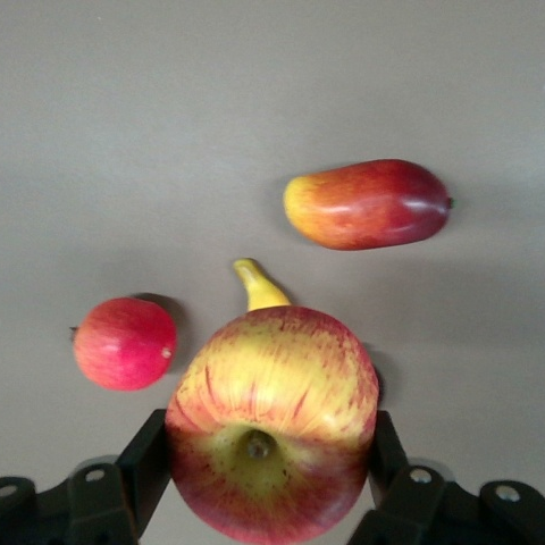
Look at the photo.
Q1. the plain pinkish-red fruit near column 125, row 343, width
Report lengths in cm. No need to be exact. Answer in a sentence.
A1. Width-wise, the plain pinkish-red fruit near column 125, row 343 comes in at 8 centimeters.

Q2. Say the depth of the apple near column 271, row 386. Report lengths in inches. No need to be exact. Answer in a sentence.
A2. Looking through the camera, the apple near column 271, row 386 is about 5 inches away.

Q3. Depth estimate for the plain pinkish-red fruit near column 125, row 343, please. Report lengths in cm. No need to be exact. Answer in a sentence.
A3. The plain pinkish-red fruit near column 125, row 343 is at a depth of 34 centimeters.

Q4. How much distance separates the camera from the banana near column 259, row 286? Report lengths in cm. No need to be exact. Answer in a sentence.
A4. Measured from the camera, the banana near column 259, row 286 is 36 centimeters away.

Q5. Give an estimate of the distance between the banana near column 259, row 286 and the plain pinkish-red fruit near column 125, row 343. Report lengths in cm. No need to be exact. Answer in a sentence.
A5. The segment joining the banana near column 259, row 286 and the plain pinkish-red fruit near column 125, row 343 has a length of 11 centimeters.

